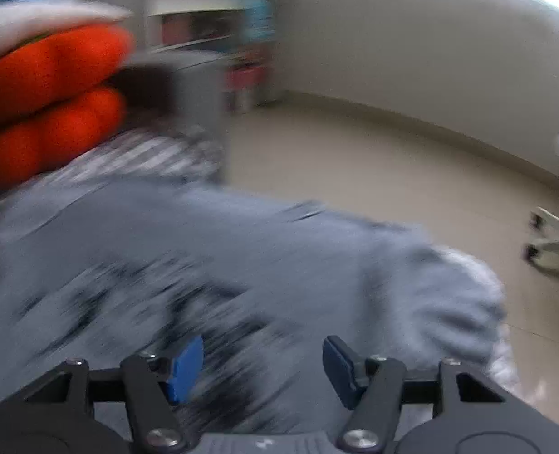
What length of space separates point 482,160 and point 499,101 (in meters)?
0.386

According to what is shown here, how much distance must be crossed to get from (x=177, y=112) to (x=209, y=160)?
122 millimetres

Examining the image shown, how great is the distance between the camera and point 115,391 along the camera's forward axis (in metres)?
0.081

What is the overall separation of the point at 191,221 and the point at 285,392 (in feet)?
0.734

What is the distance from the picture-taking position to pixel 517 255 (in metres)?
1.060

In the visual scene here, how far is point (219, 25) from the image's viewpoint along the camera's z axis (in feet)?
5.576

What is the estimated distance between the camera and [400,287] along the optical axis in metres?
0.302

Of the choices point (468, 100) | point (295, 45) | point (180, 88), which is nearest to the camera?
point (180, 88)

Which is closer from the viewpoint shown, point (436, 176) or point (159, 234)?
point (159, 234)

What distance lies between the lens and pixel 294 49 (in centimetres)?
193.4

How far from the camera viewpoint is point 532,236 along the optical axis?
3.849ft

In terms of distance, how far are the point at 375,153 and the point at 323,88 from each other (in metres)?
0.691

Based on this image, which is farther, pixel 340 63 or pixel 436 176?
pixel 340 63

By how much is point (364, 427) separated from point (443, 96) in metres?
2.109

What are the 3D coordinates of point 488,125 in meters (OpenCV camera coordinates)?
(1.263, -0.642, 1.698)

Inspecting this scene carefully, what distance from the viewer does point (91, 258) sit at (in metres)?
0.312

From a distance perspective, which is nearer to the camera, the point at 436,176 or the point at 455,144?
the point at 436,176

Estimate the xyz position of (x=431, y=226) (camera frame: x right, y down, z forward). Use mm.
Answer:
(561, -13, 1158)

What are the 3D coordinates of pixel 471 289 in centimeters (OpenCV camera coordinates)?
(20.3, 6.1, 31.1)

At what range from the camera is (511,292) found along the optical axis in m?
0.906

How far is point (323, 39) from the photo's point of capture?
183.6 centimetres

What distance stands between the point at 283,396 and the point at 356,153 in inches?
58.85

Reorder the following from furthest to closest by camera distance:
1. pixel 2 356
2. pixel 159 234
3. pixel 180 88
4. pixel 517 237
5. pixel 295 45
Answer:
pixel 295 45 → pixel 517 237 → pixel 180 88 → pixel 159 234 → pixel 2 356
